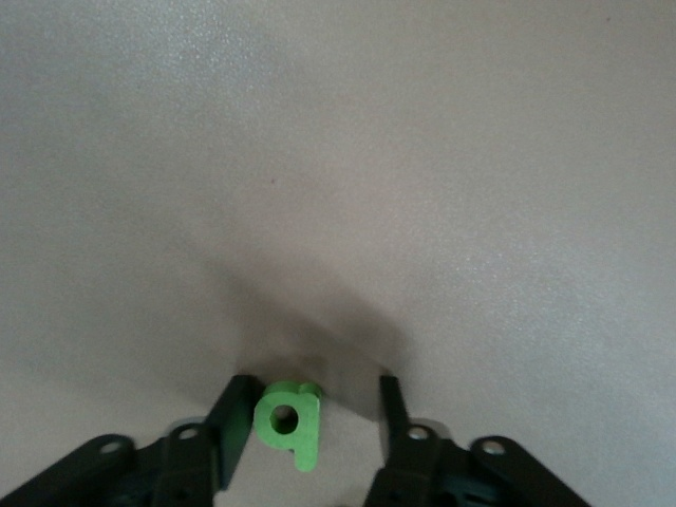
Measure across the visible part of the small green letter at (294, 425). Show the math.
Real size ≈ 2.3 cm
Opposite edges: (253, 424), (318, 427)
Apparent size = √((318 − 253)² + (427 − 424)²) = 65 px
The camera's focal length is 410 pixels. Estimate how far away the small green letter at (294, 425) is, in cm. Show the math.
Distance from the camera = focal length × real size ÷ apparent size = 410 × 2.3 ÷ 65 = 14.5 cm
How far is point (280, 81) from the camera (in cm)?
13.5
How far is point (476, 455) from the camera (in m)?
0.105
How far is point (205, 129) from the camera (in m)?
0.137
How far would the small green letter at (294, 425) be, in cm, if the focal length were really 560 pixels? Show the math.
Distance from the camera = focal length × real size ÷ apparent size = 560 × 2.3 ÷ 65 = 19.8 cm
